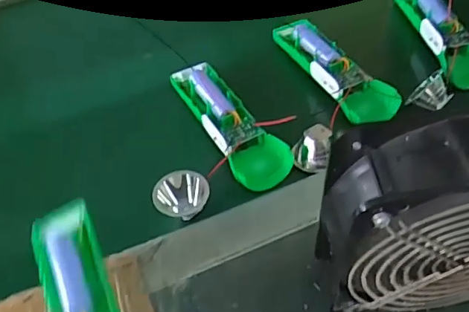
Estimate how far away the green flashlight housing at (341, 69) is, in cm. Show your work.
Opposite edges: (274, 28), (390, 119)
Real size ~ 14.1 cm
Size in the image = sqrt((390 - 274)**2 + (119 - 28)**2) = 147 px
Focal length ~ 490 px
Distance = focal length * real size / size in the image = 490 * 14.1 / 147 = 47.0 cm
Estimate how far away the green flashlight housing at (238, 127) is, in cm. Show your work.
Opposite edges: (173, 73), (281, 182)
Real size ~ 13.9 cm
Size in the image = sqrt((281 - 173)**2 + (182 - 73)**2) = 153 px
Distance = focal length * real size / size in the image = 490 * 13.9 / 153 = 44.5 cm
